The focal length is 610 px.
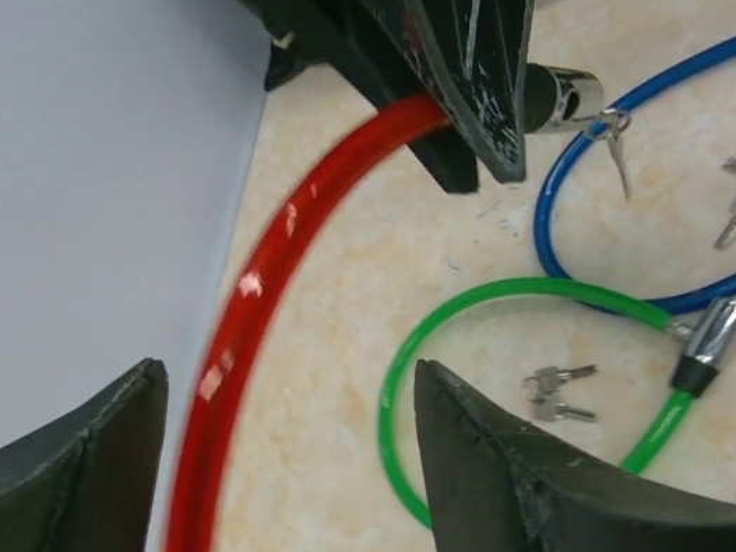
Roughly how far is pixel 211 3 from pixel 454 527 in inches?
35.28

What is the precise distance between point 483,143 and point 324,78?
2.106 ft

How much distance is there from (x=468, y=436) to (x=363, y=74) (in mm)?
126

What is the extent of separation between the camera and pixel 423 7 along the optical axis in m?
0.171

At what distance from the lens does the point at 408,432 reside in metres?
0.489

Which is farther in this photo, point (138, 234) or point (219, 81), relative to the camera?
point (219, 81)

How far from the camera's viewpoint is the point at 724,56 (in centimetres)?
44.7

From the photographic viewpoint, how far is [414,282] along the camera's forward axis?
551 mm

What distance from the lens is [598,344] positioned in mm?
425

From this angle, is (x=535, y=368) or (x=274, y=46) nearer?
(x=535, y=368)

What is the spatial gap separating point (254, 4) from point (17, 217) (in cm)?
53.9

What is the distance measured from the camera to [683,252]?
1.363 ft

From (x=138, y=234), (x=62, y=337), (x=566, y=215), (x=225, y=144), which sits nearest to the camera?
(x=566, y=215)

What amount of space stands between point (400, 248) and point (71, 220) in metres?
0.371

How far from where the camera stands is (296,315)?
0.637 meters

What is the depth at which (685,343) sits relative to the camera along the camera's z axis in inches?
14.83

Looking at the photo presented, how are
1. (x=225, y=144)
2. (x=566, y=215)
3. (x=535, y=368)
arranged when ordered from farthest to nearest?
(x=225, y=144) → (x=566, y=215) → (x=535, y=368)

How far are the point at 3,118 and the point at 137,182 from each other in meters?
0.164

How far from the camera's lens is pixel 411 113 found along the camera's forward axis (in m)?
0.181

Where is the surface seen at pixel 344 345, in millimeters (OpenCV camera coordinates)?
(-24, 67, 574)

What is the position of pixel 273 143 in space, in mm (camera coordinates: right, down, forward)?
(-130, -179, 812)

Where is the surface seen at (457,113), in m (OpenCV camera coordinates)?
(0.025, -0.048, 0.184)

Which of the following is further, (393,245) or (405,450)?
(393,245)
